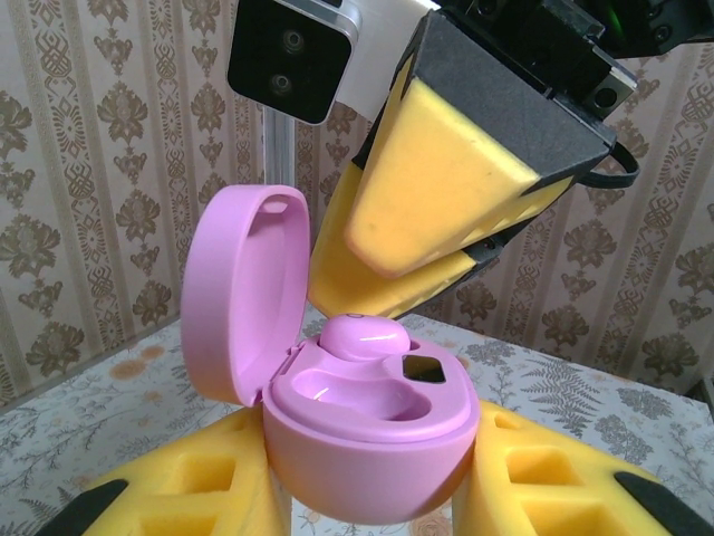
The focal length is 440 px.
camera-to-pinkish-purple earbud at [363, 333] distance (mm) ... 96
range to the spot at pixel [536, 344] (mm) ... 706
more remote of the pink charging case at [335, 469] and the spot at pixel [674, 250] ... spot at pixel [674, 250]
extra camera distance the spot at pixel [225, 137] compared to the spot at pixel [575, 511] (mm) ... 648
